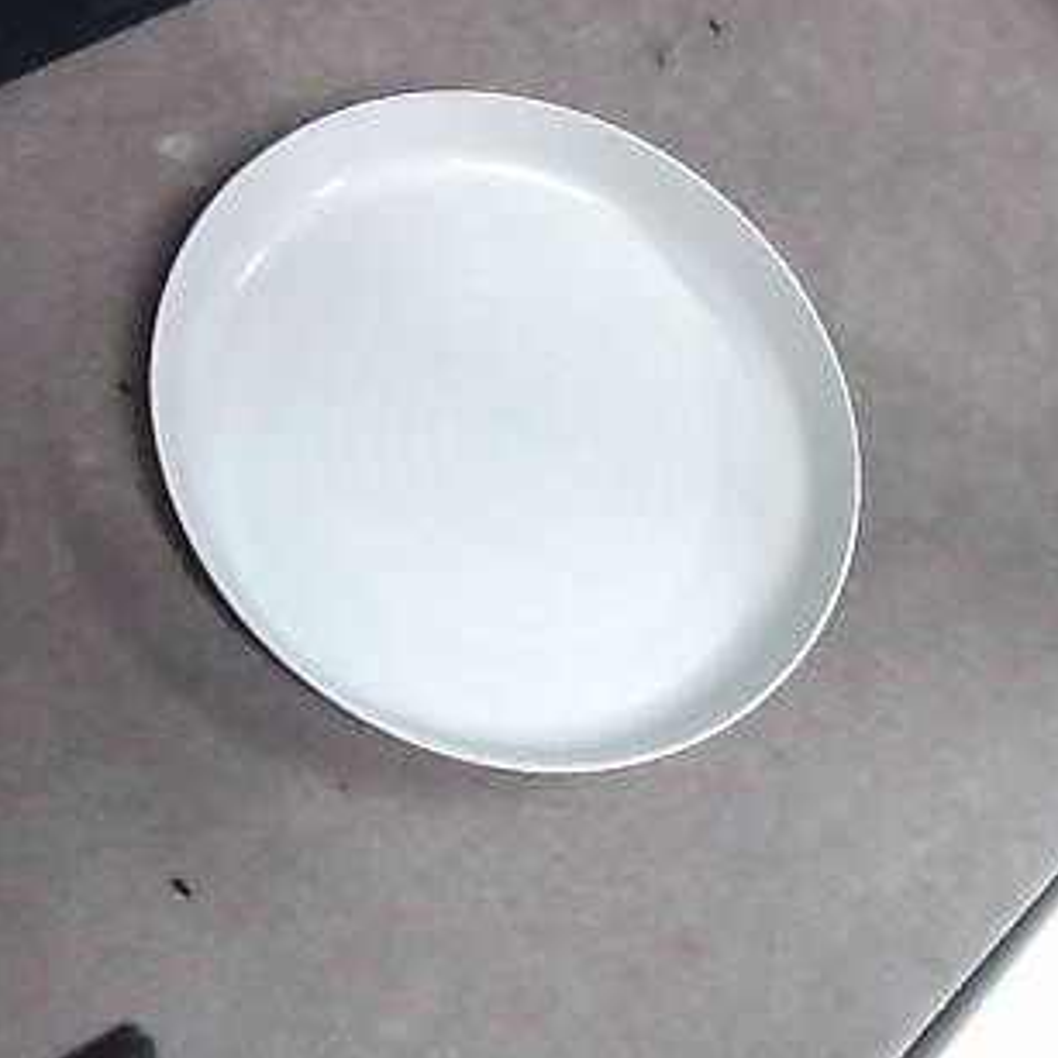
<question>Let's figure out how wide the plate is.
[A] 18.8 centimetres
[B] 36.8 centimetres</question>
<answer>[A] 18.8 centimetres</answer>
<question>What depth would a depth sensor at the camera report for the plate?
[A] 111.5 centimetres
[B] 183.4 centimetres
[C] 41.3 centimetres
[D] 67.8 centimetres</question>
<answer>[C] 41.3 centimetres</answer>
